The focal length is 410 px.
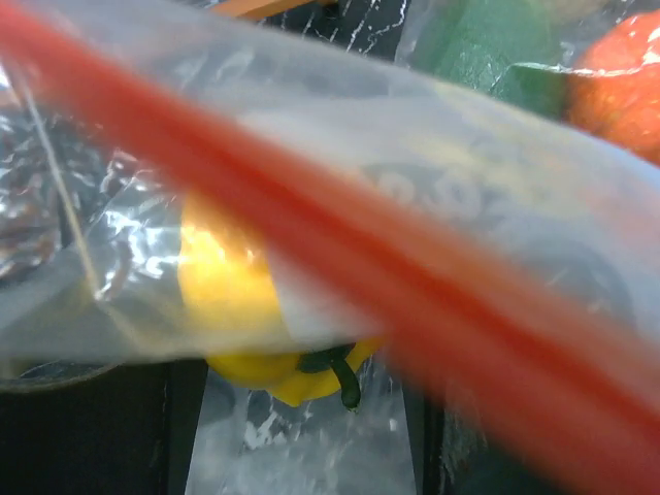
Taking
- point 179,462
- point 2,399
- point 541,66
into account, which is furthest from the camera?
point 541,66

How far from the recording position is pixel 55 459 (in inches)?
2.22

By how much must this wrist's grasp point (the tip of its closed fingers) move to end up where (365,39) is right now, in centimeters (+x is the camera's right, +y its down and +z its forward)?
(3.0, -15.1, 10.7)

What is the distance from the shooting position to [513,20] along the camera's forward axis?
5.99 inches

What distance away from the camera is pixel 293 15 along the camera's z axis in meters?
0.281

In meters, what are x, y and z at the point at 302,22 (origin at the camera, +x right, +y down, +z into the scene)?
(-0.019, -0.157, 0.276)

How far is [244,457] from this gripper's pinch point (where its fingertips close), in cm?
11.6

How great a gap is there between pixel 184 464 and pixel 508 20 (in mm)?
183

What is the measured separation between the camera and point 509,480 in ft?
0.217

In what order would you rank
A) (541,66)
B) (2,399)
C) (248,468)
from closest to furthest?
(2,399), (541,66), (248,468)

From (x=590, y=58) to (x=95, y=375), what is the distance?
0.627 ft

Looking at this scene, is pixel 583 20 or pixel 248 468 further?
pixel 248 468

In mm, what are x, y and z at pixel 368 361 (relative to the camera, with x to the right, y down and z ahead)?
(19, 55, 204)

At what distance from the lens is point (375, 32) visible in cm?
25.6

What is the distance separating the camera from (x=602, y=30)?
159 mm

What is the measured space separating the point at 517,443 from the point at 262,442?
175 millimetres

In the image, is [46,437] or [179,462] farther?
[179,462]

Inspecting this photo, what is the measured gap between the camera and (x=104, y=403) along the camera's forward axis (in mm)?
64

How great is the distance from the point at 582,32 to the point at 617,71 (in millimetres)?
21

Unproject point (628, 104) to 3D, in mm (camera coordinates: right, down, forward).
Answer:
(111, -55, 150)

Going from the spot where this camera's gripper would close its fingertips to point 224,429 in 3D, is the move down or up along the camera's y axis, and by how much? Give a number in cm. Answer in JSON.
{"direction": "down", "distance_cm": 7.9}

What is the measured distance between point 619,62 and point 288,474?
0.231m

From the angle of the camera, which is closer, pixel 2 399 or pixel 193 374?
pixel 2 399

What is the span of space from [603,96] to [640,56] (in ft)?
0.061

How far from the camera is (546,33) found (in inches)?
5.97

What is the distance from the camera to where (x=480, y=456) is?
0.232 ft

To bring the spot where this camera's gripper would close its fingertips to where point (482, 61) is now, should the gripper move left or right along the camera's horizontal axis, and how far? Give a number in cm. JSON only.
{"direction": "right", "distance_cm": 6.6}
